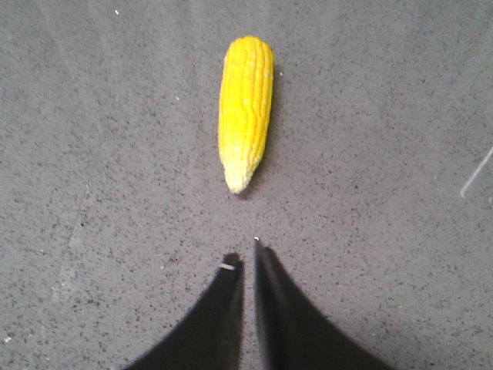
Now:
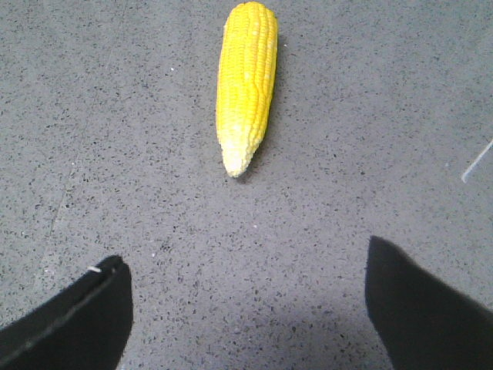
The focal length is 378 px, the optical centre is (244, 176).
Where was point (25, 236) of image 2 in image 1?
[43, 253]
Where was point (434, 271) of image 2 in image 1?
[426, 276]
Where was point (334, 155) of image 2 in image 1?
[329, 171]
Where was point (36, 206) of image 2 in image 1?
[53, 226]
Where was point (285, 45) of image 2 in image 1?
[281, 73]
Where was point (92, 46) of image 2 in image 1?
[104, 80]
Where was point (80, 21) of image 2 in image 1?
[92, 59]
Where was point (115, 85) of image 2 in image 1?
[125, 115]
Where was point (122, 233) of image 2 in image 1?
[132, 248]
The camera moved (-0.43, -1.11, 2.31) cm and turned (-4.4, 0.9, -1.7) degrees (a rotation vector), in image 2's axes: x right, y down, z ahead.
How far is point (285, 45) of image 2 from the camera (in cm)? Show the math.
Same point in image 1: (281, 73)
Lens distortion: small
With the camera's turn undone = (281, 73) rotated by (4.4, -0.9, 1.7) degrees = (279, 42)
Shift in x = 279 - 285 = -6 px, too small to triangulate
Estimated depth ≈ 40.2 cm
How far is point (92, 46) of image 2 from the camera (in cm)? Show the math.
Same point in image 1: (104, 80)
Lens distortion: small
With the camera's turn undone = (104, 80) rotated by (4.4, -0.9, 1.7) degrees = (97, 43)
Shift in x = 97 - 92 = 5 px, too small to triangulate
Estimated depth ≈ 38.7 cm
